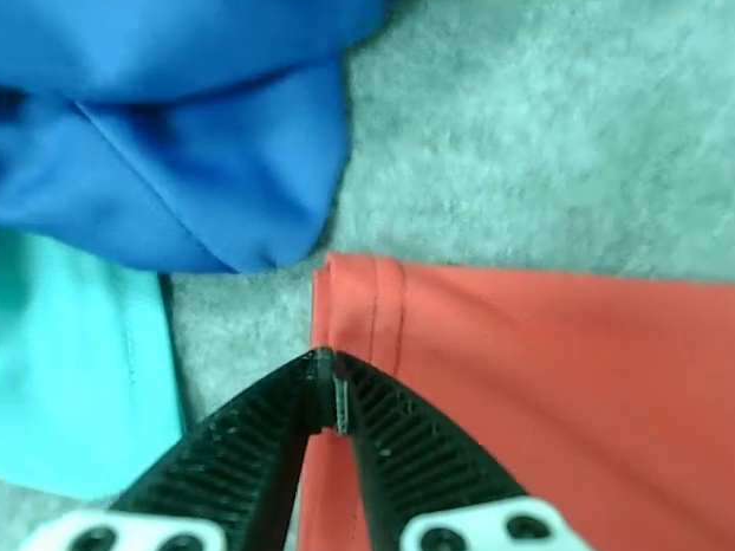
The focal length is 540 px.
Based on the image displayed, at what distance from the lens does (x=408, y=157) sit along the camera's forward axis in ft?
0.496

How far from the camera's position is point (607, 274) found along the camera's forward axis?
0.150 m

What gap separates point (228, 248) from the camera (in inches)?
4.97

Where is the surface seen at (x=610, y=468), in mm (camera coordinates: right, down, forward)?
(60, 48, 137)

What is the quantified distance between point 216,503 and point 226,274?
75 mm

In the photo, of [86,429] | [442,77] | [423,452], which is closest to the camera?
[423,452]

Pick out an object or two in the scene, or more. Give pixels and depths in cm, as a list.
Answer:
- smooth blue shirt [166, 144]: 13.0 cm

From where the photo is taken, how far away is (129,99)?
0.123 metres

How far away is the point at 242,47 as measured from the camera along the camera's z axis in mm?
125

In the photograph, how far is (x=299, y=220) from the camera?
138 millimetres

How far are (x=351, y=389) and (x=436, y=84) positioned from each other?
0.092 m

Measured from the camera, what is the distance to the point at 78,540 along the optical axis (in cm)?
7.1

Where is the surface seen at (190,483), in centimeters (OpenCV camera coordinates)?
(-2.8, 3.3, 8.5)

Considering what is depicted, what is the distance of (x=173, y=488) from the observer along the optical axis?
8.4 centimetres

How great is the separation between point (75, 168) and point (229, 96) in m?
0.045

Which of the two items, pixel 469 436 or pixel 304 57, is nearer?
pixel 469 436

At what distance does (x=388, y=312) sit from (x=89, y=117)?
82 millimetres

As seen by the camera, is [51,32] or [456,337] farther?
[456,337]
